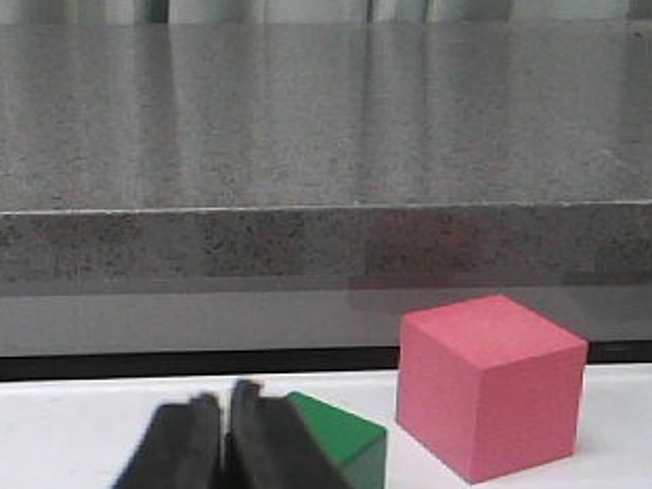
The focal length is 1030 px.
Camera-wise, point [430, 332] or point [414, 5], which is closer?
Point [430, 332]
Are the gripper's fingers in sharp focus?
No, the dark gripper fingers at the bottom look blurry.
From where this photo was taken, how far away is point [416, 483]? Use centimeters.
48.1 cm
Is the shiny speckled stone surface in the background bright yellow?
No, the speckled stone surface is grey.
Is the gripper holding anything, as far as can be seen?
Can't tell; a green block is right by it
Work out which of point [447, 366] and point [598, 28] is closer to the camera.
Point [447, 366]
